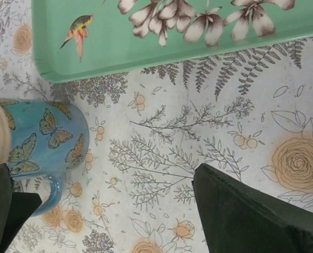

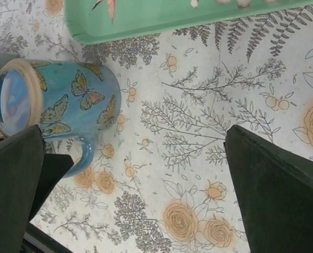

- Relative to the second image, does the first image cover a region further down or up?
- Up.
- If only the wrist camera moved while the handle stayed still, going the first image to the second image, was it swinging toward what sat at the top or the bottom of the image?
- The bottom.
